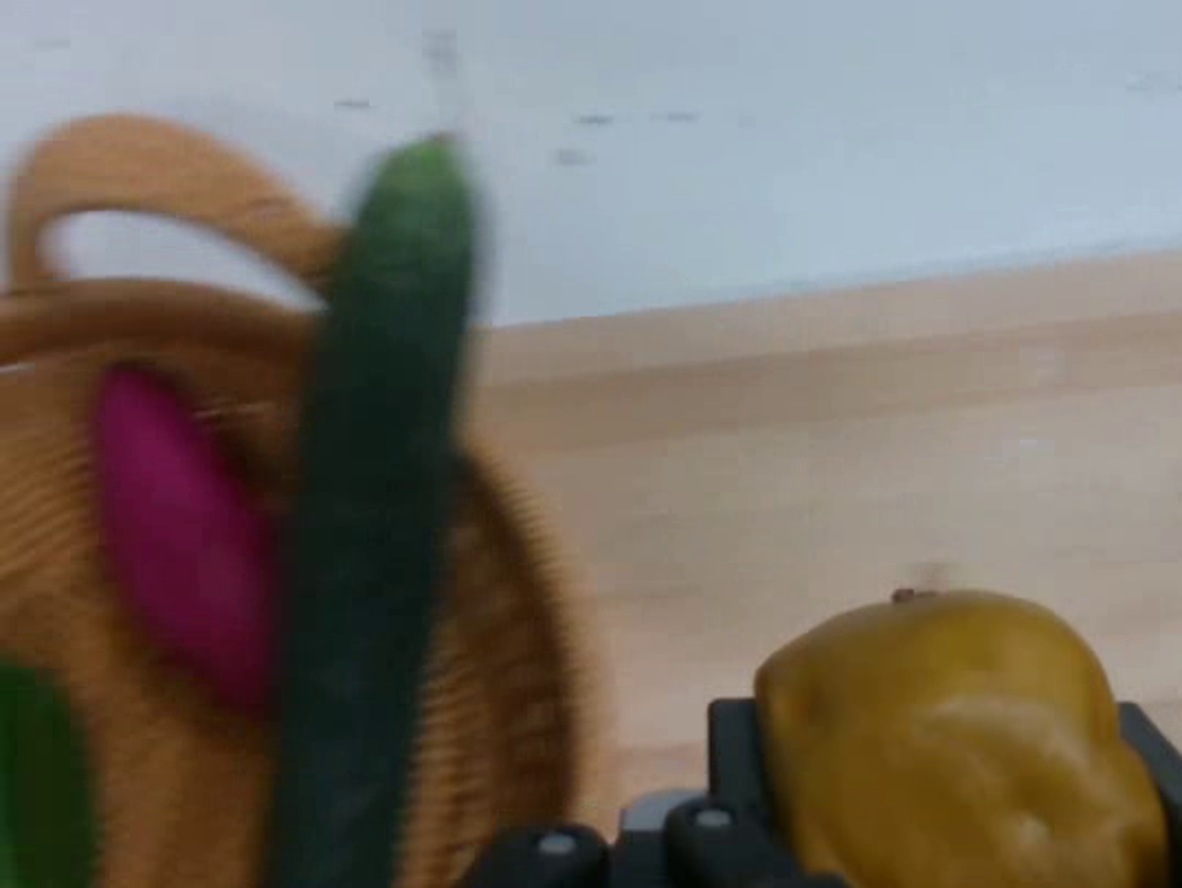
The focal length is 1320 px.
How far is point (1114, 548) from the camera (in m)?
0.393
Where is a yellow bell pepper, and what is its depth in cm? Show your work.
Pixel: (954, 770)
Endpoints: (782, 822), (1140, 763)
Size in the image = √((1140 − 782)² + (822 − 763)²) = 363 px
Actual size ≈ 4.0 cm
Depth = focal length × actual size ÷ size in the image = 1320 × 4.0 ÷ 363 = 14.5 cm
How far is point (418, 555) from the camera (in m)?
0.312
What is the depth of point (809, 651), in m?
0.165
